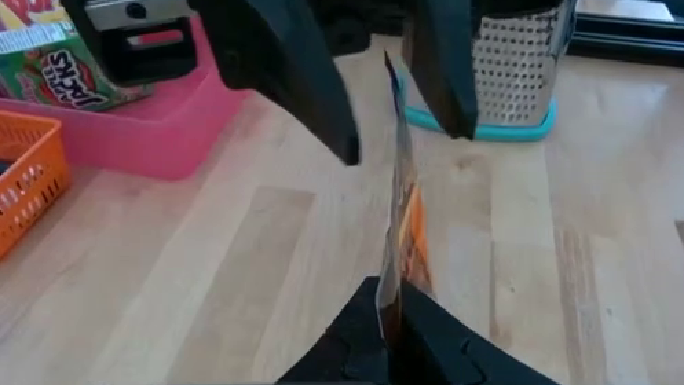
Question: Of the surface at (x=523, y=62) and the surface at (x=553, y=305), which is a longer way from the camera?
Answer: The surface at (x=523, y=62)

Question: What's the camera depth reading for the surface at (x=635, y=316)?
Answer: About 28.8cm

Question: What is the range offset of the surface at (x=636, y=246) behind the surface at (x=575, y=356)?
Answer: About 6.0cm

